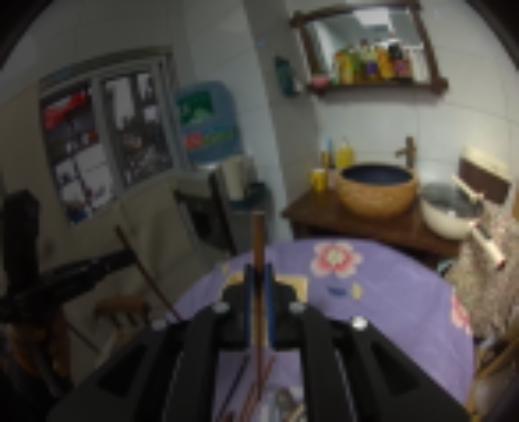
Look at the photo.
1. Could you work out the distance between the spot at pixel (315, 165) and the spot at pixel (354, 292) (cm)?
Approximately 83.1 cm.
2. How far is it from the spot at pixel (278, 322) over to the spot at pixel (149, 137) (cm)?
Around 120.1 cm, point to point.
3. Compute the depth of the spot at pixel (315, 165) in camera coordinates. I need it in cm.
Around 109.5 cm.
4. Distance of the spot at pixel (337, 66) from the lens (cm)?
Its depth is about 70.9 cm.
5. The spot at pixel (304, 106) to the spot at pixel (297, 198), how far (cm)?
The distance is about 50.7 cm.
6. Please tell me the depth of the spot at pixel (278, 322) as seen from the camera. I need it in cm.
The camera is 7.1 cm from the spot at pixel (278, 322).
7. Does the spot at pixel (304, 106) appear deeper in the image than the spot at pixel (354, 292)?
yep
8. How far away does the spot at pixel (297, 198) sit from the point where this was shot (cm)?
About 102.2 cm.
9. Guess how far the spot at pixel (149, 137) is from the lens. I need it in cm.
Roughly 95.3 cm from the viewpoint.
